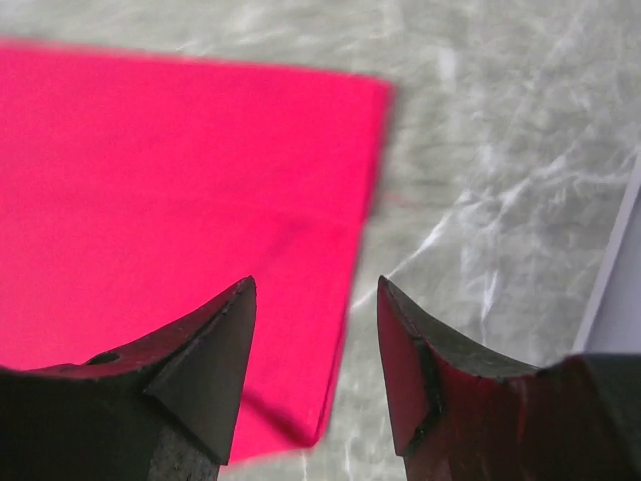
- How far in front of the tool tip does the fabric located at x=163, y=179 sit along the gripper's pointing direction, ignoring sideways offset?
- about 0.104 metres
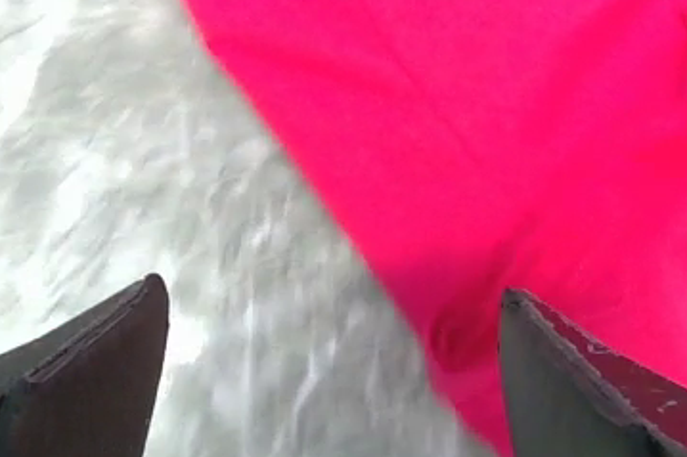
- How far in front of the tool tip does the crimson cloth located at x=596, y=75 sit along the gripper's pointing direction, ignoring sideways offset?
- about 0.143 metres
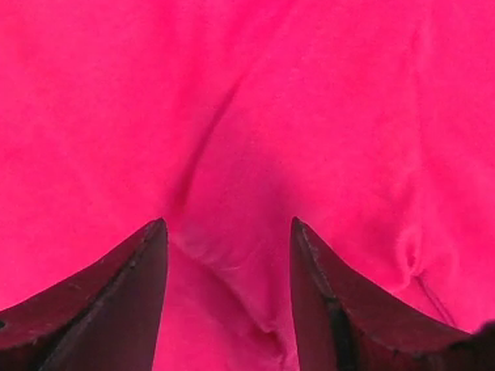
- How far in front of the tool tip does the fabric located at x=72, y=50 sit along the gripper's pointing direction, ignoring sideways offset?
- about 0.048 metres
